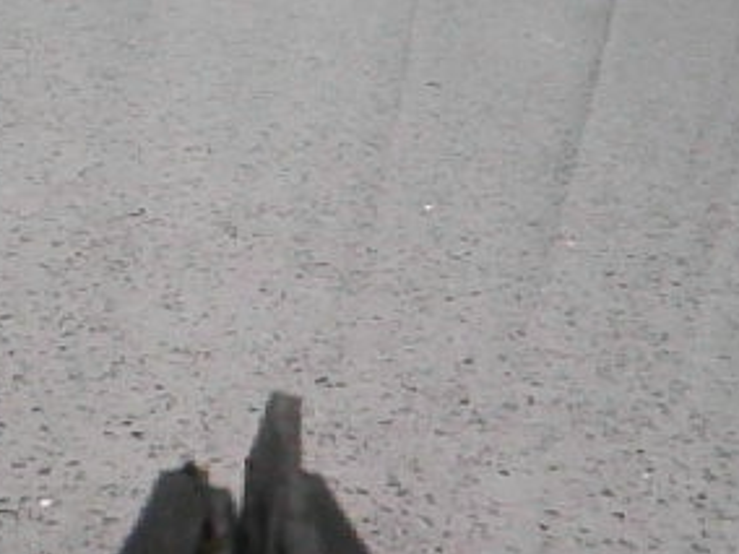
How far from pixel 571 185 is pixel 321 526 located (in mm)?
352

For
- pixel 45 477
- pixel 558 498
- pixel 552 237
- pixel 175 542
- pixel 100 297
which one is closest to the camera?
pixel 175 542

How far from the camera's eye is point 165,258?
1.132 ft

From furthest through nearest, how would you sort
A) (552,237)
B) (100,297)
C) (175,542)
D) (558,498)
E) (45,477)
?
(552,237), (100,297), (558,498), (45,477), (175,542)

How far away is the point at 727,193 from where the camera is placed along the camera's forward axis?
46.0 cm

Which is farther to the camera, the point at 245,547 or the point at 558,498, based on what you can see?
the point at 558,498

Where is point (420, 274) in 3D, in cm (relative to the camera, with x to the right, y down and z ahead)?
(1.4, -0.1, 36.2)

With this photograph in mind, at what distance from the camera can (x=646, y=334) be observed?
35.1cm

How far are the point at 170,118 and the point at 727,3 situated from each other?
41.7 centimetres

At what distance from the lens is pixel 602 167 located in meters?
0.466

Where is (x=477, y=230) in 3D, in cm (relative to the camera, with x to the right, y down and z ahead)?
(3.3, -1.4, 39.7)

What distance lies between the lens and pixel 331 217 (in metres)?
0.388

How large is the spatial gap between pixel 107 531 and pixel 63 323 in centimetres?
8.0

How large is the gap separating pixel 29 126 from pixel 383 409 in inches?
7.43

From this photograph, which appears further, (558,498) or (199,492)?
(558,498)

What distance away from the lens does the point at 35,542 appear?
0.761 ft

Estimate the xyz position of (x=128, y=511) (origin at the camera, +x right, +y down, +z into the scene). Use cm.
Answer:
(-4.7, 4.6, 24.5)

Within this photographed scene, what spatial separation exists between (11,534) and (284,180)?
19.8 centimetres

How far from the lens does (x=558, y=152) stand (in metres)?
0.474

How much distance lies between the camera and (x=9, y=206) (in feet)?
1.182

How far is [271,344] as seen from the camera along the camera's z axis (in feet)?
1.024

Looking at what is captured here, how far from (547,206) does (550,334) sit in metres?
0.091

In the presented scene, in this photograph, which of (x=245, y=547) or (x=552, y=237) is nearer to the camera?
(x=245, y=547)
